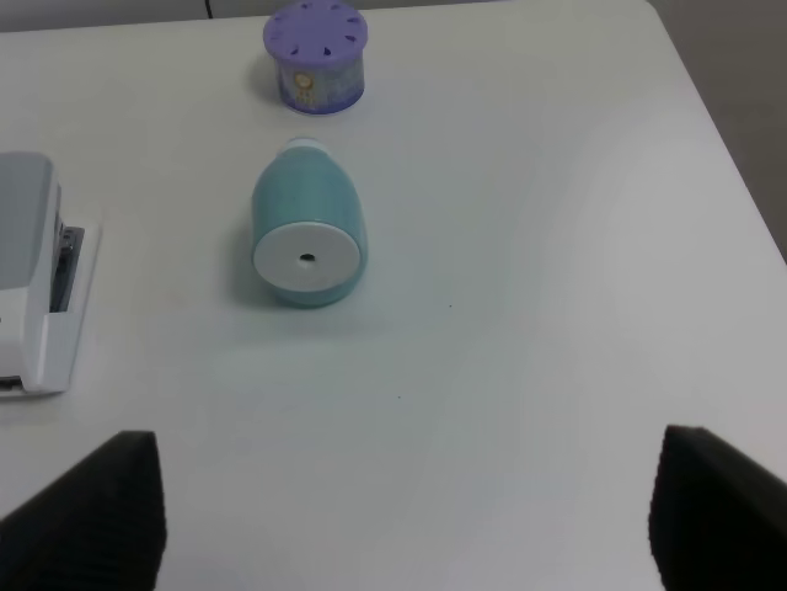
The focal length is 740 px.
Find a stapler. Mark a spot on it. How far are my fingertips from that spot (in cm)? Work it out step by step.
Where the fingertips would meet: pixel (419, 490), depth ≈ 12.0 cm
Stapler: pixel (31, 283), depth ≈ 39.4 cm
Forward = object depth − fingertip depth = 39.4 − 12.0 = 27.4 cm
Right of the fingertips ≈ -19.4 cm
Down from the fingertips ≈ -3.9 cm
Straight-line distance = √(forward² + right² + down²) = √(27.4² + (-19.4)² + (-3.9)²) = 33.8 cm
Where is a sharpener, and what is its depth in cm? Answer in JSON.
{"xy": [309, 235], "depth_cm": 39.2}
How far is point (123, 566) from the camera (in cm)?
10.3
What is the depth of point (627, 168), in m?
0.53
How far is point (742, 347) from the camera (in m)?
0.43
